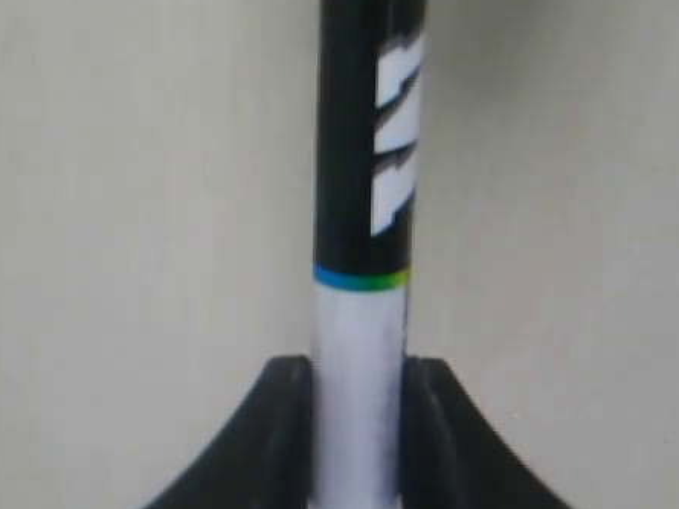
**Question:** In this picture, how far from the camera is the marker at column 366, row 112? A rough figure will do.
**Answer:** 4 inches

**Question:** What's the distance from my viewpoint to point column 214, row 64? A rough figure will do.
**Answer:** 7 inches

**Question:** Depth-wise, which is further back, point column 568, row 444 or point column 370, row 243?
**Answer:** point column 568, row 444

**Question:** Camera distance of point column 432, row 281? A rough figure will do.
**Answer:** 7 inches

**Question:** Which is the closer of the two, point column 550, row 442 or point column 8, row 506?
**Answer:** point column 550, row 442

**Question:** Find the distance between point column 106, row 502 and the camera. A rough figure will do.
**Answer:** 10 inches

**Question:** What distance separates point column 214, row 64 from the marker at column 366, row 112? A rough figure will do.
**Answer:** 4 inches

